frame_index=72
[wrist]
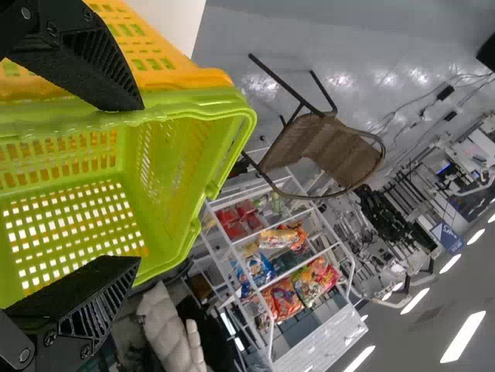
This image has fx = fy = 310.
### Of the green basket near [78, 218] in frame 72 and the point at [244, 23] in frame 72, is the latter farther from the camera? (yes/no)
yes

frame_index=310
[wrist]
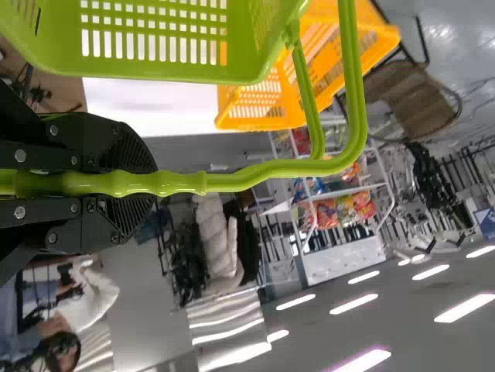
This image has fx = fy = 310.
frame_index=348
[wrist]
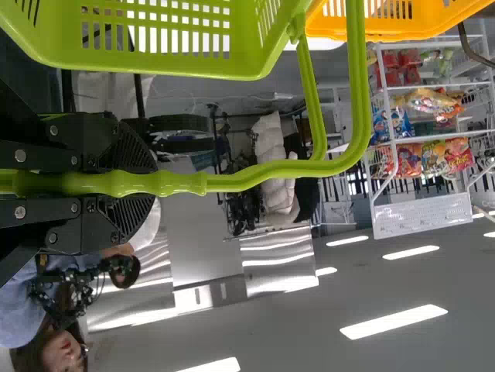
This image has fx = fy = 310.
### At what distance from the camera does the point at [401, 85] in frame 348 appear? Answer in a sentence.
From where the picture was taken, the point at [401, 85] in frame 348 is about 1.72m away.

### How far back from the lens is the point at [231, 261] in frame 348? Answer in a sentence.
Seen from the camera, the point at [231, 261] in frame 348 lies at a depth of 4.97m.

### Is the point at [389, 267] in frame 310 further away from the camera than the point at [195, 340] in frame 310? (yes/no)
yes

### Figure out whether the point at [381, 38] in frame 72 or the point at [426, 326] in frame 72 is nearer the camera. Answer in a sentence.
Between the point at [426, 326] in frame 72 and the point at [381, 38] in frame 72, the one closer to the camera is the point at [381, 38] in frame 72.

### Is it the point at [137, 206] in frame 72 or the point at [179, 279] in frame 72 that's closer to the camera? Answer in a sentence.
Weighing the point at [137, 206] in frame 72 against the point at [179, 279] in frame 72 for camera distance, the nearer is the point at [137, 206] in frame 72.

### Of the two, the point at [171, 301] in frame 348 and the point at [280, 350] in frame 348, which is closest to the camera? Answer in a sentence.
Between the point at [171, 301] in frame 348 and the point at [280, 350] in frame 348, the lens is nearest to the point at [280, 350] in frame 348.

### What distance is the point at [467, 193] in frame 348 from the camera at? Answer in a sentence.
The distance from the camera to the point at [467, 193] in frame 348 is 1.91m.

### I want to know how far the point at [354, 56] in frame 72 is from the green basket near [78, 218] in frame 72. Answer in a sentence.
The green basket near [78, 218] in frame 72 lies at a distance from the point at [354, 56] in frame 72 of about 2.08m.

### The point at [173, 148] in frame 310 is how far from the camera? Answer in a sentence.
The point at [173, 148] in frame 310 has a depth from the camera of 2.97m.

